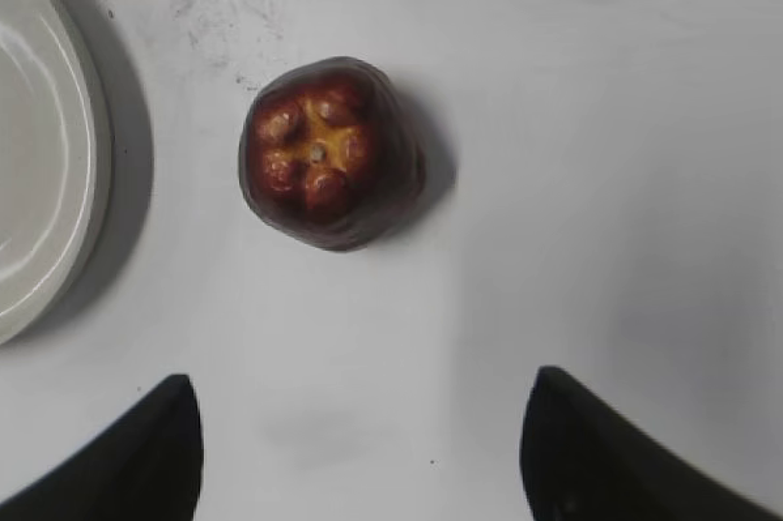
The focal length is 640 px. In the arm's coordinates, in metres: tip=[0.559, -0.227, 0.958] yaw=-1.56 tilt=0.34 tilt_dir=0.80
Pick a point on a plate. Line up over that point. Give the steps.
Plate: pixel (29, 124)
Spot straight below the gripper: (450, 277)
Gap right in the image ≈ -0.187 m
Gap up in the image ≈ 0.066 m
Image right, in the arm's axes = (cos(yaw), sin(yaw)) = (cos(-1.56), sin(-1.56)) = (0.011, -1.000)
Image up, in the arm's axes = (-sin(yaw), cos(yaw)) = (1.000, 0.011)
Move = gap right · image right + gap up · image up = -0.187 · (0.011, -1.000) + 0.066 · (1.000, 0.011) = (0.064, 0.188) m
New position = tip + move = (0.559, -0.227) + (0.064, 0.188) = (0.623, -0.039) m
Length of the move = √(0.064² + 0.188²) = 0.199 m
Lined up to begin with (within 0.02 m)? 0.199 ≥ 0.02, so no
